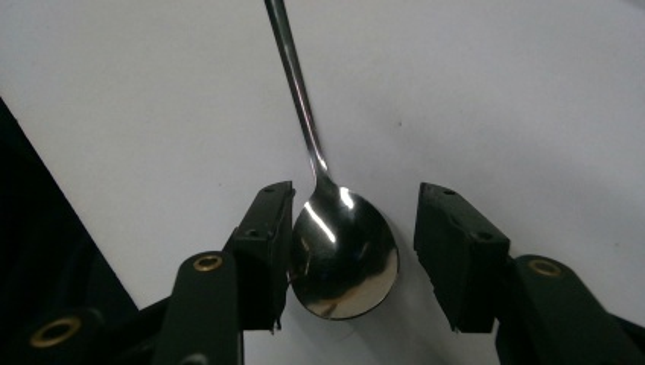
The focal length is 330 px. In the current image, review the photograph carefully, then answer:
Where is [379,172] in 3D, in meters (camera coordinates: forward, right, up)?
(0.126, 0.022, 0.004)

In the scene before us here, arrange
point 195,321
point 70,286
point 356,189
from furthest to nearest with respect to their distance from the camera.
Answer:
point 70,286 → point 356,189 → point 195,321

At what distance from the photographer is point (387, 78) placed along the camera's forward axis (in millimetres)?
142

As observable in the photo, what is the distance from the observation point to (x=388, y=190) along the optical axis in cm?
12.3

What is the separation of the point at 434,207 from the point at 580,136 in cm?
7.9

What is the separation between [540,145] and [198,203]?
13.3 cm

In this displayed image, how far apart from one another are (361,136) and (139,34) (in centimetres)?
13.6

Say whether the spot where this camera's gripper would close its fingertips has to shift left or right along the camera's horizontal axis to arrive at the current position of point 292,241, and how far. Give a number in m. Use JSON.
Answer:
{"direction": "left", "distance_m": 0.017}

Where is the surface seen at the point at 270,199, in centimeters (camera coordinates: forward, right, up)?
(8.8, -1.4, -0.5)

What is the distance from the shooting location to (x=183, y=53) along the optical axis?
0.543 feet

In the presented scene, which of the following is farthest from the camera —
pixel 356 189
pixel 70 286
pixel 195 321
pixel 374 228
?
pixel 70 286

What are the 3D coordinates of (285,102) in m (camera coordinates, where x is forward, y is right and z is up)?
(0.145, -0.016, 0.035)

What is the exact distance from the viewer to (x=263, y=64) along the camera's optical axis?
0.155m

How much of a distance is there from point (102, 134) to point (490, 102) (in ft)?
0.562

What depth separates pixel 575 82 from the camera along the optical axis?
0.128 metres

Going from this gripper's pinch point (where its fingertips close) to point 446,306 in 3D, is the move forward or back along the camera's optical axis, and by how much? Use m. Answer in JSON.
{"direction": "back", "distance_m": 0.036}

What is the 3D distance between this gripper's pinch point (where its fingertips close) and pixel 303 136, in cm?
3.9

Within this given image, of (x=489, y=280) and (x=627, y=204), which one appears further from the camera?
(x=627, y=204)

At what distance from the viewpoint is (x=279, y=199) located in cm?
8.8

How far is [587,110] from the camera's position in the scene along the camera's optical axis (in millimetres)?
123

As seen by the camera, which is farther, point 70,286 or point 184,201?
point 70,286

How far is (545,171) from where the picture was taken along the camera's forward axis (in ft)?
0.385

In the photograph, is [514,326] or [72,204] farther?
[72,204]

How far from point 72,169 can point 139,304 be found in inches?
2.92

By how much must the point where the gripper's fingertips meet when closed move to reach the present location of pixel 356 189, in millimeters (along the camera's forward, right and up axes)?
(13, 4, 4)

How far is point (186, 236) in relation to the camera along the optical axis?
0.128 meters

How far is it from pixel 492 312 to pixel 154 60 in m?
0.180
